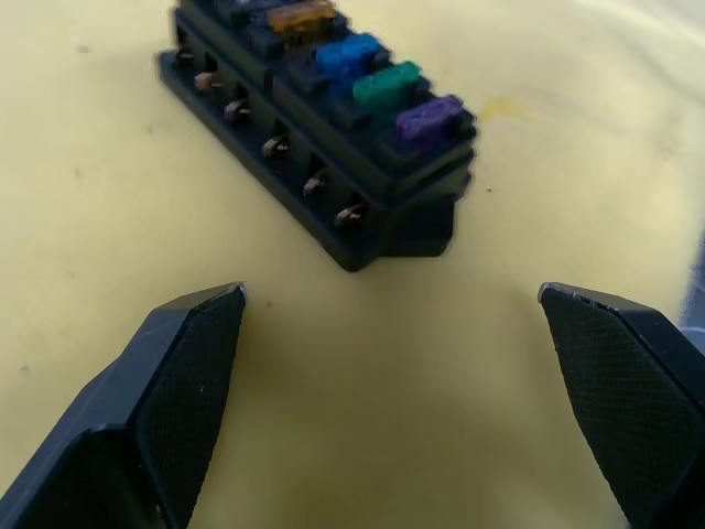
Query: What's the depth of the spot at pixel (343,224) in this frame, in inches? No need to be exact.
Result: It's roughly 4 in from the lens.
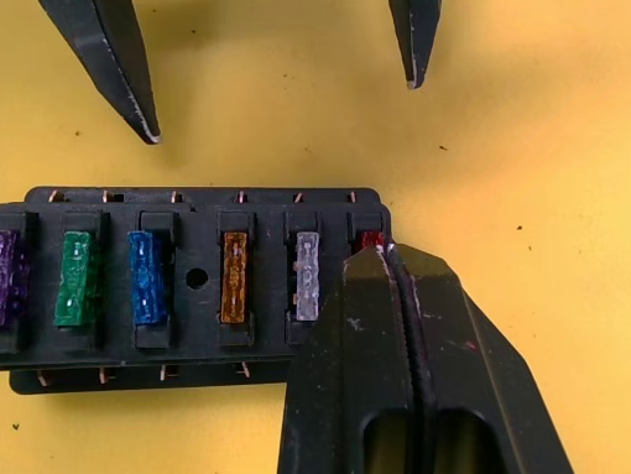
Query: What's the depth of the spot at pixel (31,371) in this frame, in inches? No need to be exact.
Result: It's roughly 5 in from the lens.
